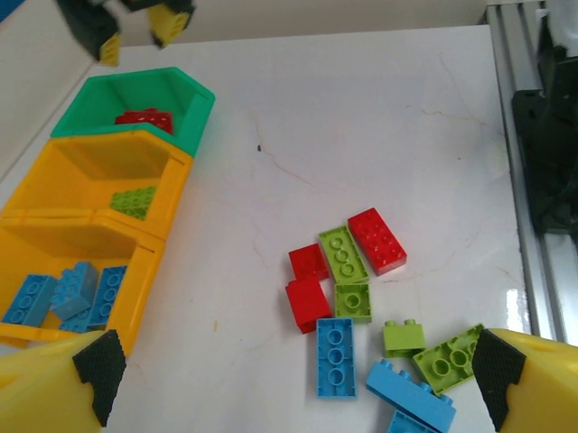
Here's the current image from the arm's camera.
### Estimate how far from the lens pixel column 183, row 23 is. In cm, please. Digits only.
36.2

### distance camera pixel column 305, row 270
In cm, please. Digits only.
34.3

### Give me the range from the camera to pixel column 9, row 229. In cm, please. Digits only.
38.2

### From where the camera is, is pixel column 107, row 408 the more distant one compared to pixel column 191, row 333?
nope

### Please compare pixel column 118, row 142 and pixel column 424, row 419 and say which is nearer to the camera.
pixel column 424, row 419

